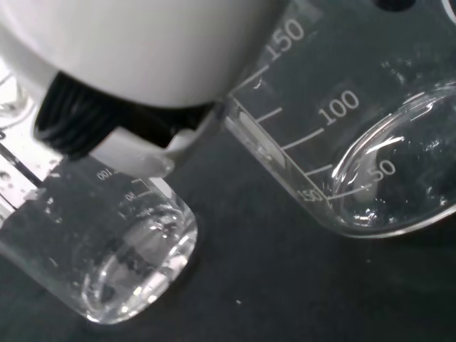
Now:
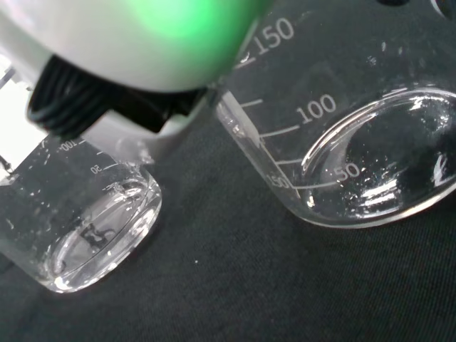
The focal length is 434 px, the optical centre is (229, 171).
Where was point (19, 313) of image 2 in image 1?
out of view
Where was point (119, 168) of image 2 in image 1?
[152, 195]
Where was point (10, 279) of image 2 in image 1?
[46, 306]
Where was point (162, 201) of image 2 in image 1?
[199, 230]
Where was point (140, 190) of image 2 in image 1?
[175, 218]
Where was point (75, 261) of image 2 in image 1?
[115, 293]
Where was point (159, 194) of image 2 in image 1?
[194, 222]
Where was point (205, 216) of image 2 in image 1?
[246, 248]
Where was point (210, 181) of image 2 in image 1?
[247, 209]
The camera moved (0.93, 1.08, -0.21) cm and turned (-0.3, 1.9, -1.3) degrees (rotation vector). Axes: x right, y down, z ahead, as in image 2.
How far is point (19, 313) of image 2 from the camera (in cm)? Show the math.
In image 1: out of view, so can't triangulate
Depth ≈ 19.1 cm
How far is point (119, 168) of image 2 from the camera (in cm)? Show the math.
In image 1: (152, 195)
Lens distortion: small
Corrected for the turn = (152, 195) rotated by (0.3, -1.9, 1.3) degrees = (137, 191)
Shift in y = 191 − 168 = 23 px
Pixels from centre = 191 − 171 = 20 px
Depth = (focal length × move down − pixels from centre × move ahead) ÷ shift = (434 × 1.08 − 20 × (-0.21)) ÷ 23 = (468.72 − (-4.2)) ÷ 23 = 472.92 ÷ 23 = 20.6 cm
